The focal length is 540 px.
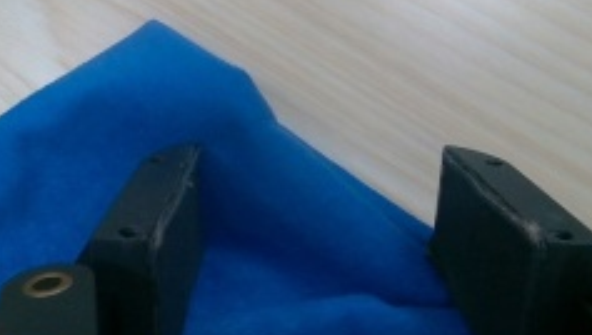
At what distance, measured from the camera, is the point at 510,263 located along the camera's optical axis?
75 mm

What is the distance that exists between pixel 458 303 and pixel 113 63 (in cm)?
7.2

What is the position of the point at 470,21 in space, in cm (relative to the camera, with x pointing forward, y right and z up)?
(14.5, 4.6, 3.9)

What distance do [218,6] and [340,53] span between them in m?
0.03

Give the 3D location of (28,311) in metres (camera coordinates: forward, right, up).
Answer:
(0.059, -0.030, -0.016)

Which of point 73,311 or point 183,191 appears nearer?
point 73,311

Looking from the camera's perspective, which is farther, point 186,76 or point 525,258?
point 186,76

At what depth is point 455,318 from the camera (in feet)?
0.30

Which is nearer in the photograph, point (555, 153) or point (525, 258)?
point (525, 258)

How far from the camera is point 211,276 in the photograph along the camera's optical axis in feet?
0.31

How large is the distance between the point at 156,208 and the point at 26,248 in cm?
3.2

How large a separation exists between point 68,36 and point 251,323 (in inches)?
3.45

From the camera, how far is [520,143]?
131 mm

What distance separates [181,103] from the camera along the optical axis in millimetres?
95

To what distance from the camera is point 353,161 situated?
12.5 cm

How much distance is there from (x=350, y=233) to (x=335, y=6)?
73 millimetres

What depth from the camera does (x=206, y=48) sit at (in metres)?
0.13

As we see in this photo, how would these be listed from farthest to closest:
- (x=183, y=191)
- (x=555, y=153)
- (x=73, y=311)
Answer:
(x=555, y=153) > (x=183, y=191) > (x=73, y=311)

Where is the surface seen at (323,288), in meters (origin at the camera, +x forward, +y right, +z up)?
(0.094, 0.005, -0.021)

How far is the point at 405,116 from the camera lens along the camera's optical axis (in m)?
0.13

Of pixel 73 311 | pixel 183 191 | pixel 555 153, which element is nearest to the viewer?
pixel 73 311

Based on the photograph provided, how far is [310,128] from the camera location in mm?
127
